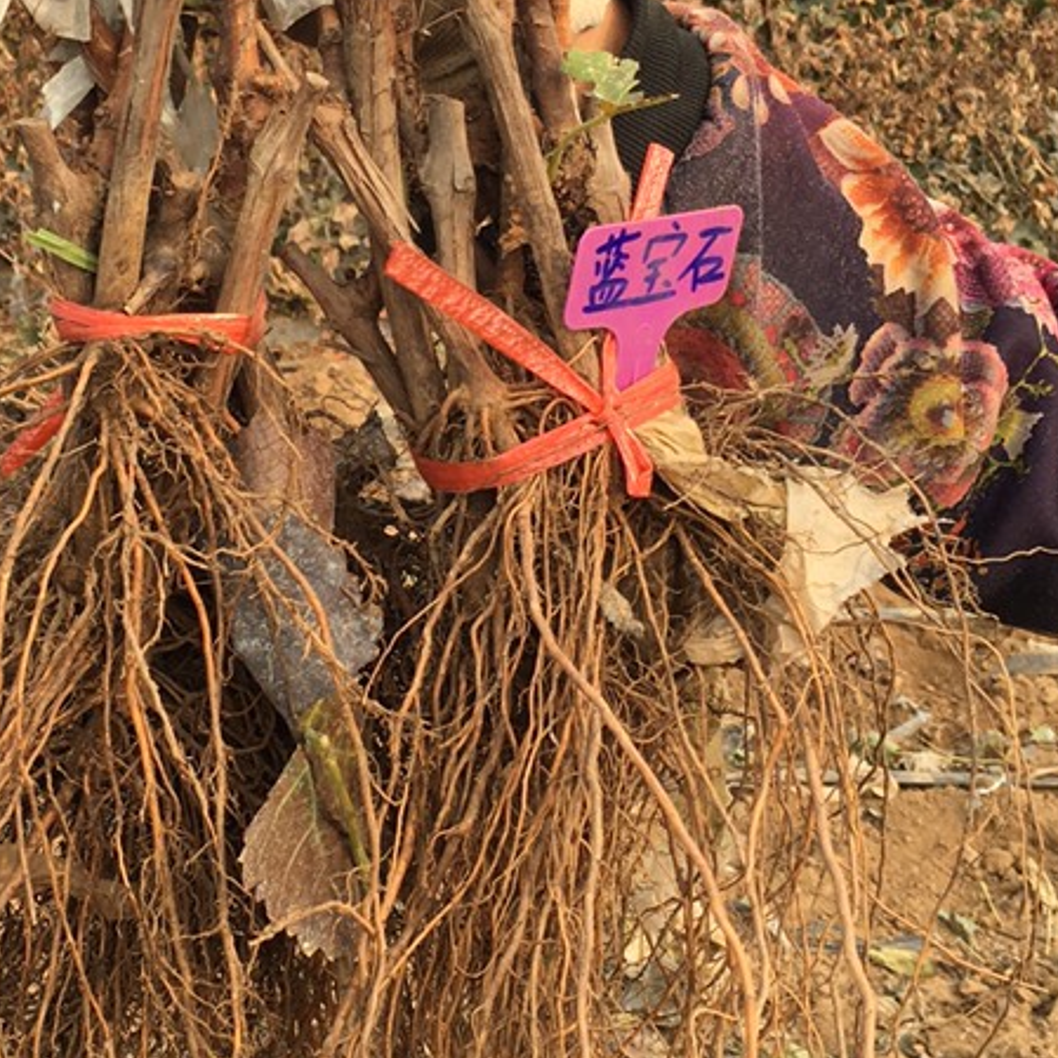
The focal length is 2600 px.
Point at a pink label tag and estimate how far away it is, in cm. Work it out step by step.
Position in the image: (649, 279)
Edges: (571, 328), (741, 210)
Apparent size = sqrt((741 - 571)^2 + (328 - 210)^2) = 207 px
Actual size: about 7.0 cm
Distance = focal length * actual size / apparent size = 2600 * 7.0 / 207 = 87.9 cm
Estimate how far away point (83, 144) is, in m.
0.90
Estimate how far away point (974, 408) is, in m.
0.99
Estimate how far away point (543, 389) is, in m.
0.91
